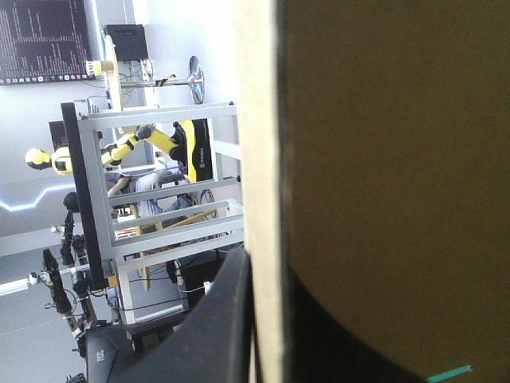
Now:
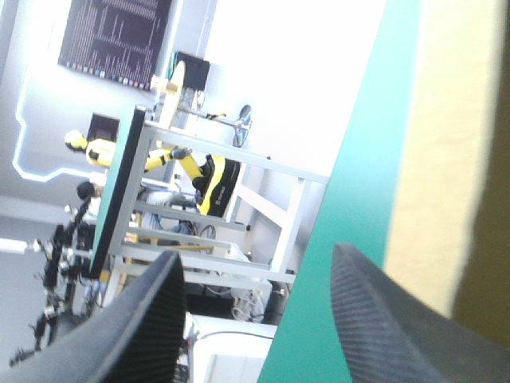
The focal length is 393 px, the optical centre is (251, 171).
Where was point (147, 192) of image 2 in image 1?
[133, 181]
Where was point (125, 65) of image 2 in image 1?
[59, 61]
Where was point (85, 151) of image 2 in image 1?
[51, 164]
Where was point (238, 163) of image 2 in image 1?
[205, 120]
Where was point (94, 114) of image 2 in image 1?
[50, 123]
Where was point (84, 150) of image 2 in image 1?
[49, 164]
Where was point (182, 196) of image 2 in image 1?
[168, 172]
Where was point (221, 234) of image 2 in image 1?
[217, 195]
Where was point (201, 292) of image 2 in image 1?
[215, 257]
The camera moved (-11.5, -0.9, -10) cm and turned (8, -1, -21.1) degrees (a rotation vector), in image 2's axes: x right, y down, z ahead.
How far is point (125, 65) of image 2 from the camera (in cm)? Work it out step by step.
In image 1: (59, 61)
Lens distortion: small
With the camera's turn undone = (59, 61) rotated by (-8, 1, 21.1) degrees = (115, 61)
Shift in x = 115 − 125 = -10 px
Pixels from centre = 115 − 251 = -136 px
Depth = (focal length × move right − pixels from centre × move ahead) ÷ shift = (393 × (-11.5) − (-136) × (-10)) ÷ (-10) = (-4519.5 − 1360) ÷ (-10) = -5879.5 ÷ (-10) = 588.0 cm
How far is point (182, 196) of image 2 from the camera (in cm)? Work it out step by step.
In image 1: (168, 172)
Lens distortion: small
With the camera's turn undone = (168, 172) rotated by (-8, 1, 21.1) degrees = (170, 197)
Shift in x = 170 − 182 = -12 px
Pixels from centre = 170 − 251 = -81 px
Depth = (focal length × move right − pixels from centre × move ahead) ÷ shift = (393 × (-11.5) − (-81) × (-10)) ÷ (-12) = (-4519.5 − 810) ÷ (-12) = -5329.5 ÷ (-12) = 444.1 cm
